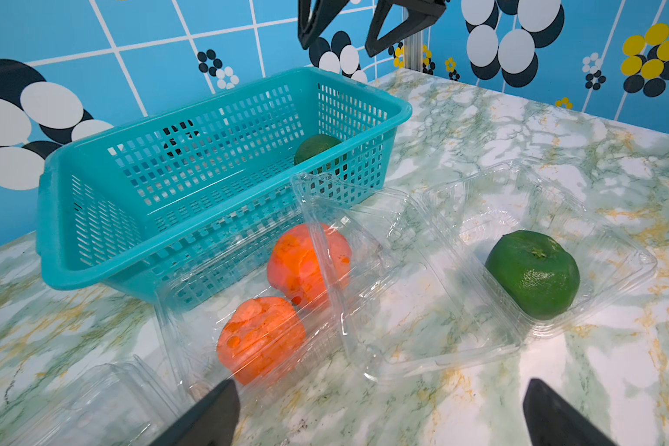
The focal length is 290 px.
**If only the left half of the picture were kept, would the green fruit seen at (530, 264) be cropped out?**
yes

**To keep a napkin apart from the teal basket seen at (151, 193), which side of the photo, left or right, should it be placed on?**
right

